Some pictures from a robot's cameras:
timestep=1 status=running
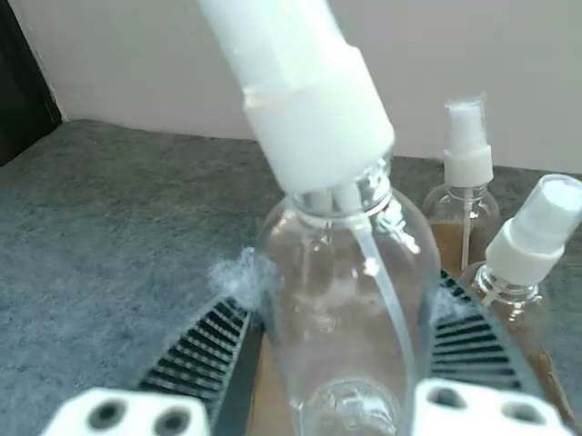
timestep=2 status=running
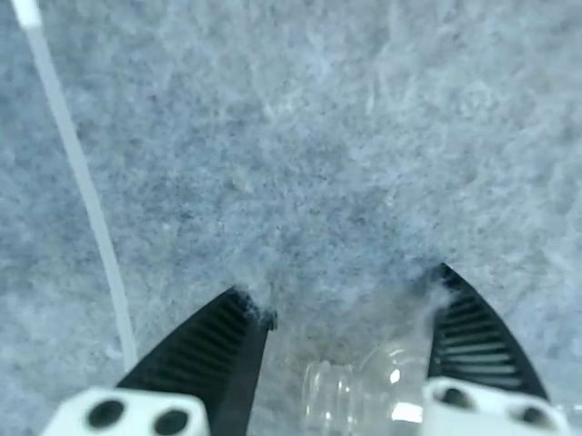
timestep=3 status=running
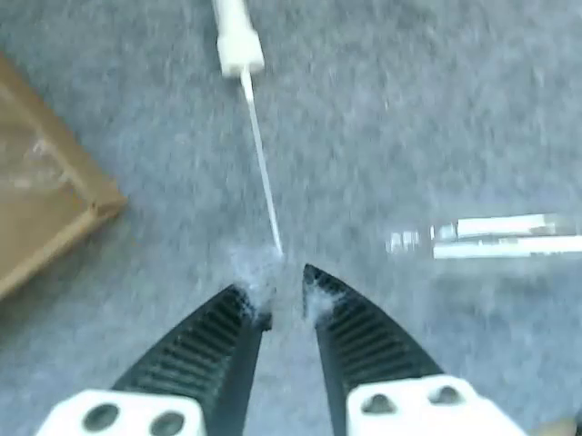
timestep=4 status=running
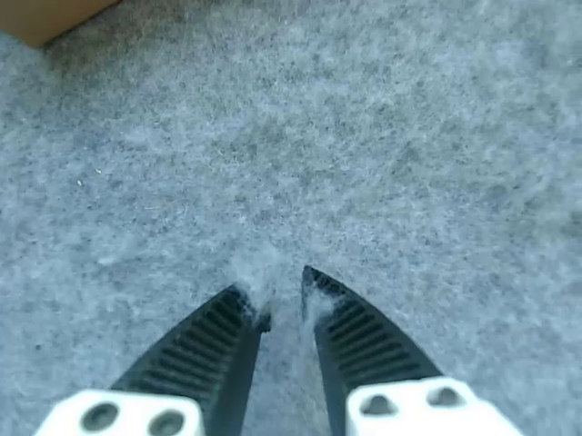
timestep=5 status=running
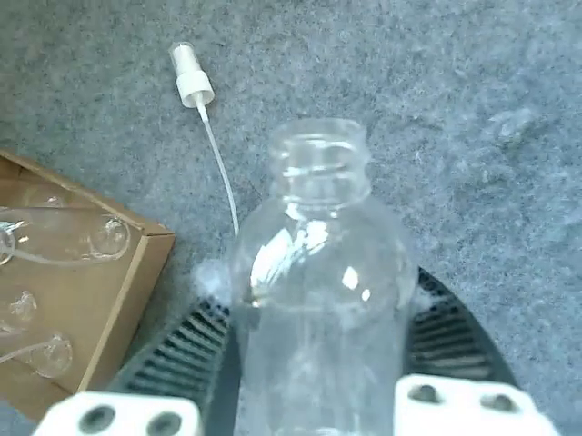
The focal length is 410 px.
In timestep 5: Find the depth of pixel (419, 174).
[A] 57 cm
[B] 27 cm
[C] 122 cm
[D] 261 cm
[B]
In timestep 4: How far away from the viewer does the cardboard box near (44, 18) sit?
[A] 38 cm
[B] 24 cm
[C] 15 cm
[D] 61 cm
[C]
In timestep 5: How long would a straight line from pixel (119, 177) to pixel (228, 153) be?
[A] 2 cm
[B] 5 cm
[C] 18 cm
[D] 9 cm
[D]
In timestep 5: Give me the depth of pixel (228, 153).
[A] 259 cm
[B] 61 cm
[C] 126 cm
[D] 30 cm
[D]
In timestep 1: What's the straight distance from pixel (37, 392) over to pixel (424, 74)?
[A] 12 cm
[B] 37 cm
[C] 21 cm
[B]
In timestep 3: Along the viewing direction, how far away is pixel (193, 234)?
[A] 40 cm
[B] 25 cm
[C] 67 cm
[B]
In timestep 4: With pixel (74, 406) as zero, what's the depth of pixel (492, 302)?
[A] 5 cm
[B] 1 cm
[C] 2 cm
[A]
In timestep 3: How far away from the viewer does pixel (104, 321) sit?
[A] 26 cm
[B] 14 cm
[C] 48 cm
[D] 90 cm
[A]
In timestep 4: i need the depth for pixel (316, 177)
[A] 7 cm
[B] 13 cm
[B]
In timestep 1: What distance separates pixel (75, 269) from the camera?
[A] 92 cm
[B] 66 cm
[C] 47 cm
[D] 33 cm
[D]
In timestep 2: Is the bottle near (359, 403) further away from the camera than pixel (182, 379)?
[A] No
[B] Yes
[B]
